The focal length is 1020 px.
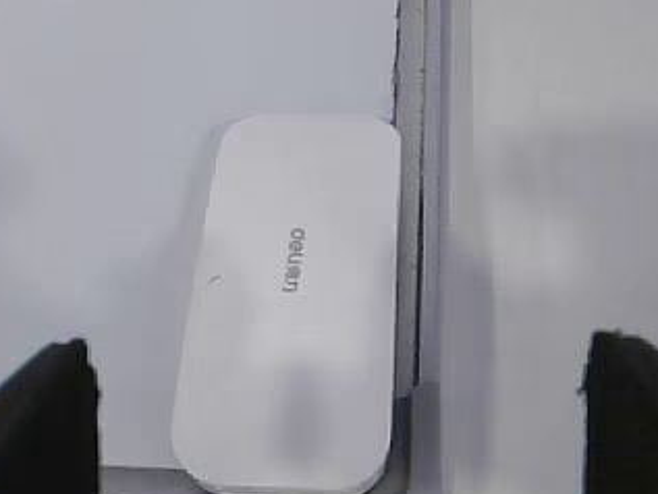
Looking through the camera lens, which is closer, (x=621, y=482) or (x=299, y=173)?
(x=621, y=482)

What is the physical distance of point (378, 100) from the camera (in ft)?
1.249

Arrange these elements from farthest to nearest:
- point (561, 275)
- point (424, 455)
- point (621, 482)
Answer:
point (561, 275) → point (424, 455) → point (621, 482)

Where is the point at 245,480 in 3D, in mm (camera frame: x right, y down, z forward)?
(-23, 65, 290)

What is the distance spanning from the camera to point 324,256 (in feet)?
1.110

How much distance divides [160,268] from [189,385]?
50mm

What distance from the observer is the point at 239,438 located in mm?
302

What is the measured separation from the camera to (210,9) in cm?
41.1

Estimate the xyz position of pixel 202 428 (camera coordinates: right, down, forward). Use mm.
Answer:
(-37, 53, 305)

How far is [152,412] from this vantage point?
12.62 inches

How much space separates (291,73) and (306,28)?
0.96 inches

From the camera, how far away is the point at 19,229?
0.358 metres

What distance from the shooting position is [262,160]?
1.191 ft

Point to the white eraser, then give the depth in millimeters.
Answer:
[289,310], 328 millimeters

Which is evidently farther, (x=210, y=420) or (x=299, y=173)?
(x=299, y=173)

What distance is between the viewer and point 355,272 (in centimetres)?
33.3

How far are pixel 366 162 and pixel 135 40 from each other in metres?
0.114

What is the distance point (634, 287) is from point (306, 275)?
10.9cm
